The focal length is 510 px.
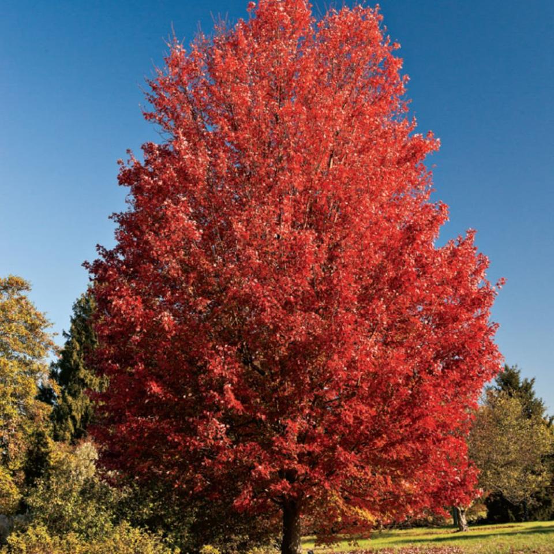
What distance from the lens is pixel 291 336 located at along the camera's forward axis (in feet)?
31.6

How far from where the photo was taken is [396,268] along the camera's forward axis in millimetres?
11008

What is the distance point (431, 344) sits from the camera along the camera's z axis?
35.2 feet

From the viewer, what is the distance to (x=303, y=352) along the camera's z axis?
10016 millimetres

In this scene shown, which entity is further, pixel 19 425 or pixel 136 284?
pixel 19 425

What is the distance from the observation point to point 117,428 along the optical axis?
11.3m

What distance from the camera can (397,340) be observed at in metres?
11.0

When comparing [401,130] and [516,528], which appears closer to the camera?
[401,130]

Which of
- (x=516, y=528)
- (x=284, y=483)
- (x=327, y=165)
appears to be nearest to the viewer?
(x=284, y=483)

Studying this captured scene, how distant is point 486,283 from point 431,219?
6.60 ft

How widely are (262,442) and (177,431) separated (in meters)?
1.91

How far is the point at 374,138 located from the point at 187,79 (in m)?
5.31

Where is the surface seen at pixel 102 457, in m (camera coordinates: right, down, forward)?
(-4.68, 4.83, 13.55)

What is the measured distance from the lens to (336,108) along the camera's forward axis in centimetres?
1228

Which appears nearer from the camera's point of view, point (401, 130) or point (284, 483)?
point (284, 483)

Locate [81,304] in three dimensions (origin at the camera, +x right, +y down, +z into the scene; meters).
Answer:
(-19.58, 2.74, 50.53)

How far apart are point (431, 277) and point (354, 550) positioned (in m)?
23.6

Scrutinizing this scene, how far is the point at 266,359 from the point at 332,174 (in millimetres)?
4435

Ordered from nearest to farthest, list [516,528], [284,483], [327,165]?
1. [284,483]
2. [327,165]
3. [516,528]

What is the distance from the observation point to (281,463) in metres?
10.2

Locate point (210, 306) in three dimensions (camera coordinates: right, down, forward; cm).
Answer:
(-143, 63, 1093)

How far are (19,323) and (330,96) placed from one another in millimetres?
34141

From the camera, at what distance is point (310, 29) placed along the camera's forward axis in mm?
14531
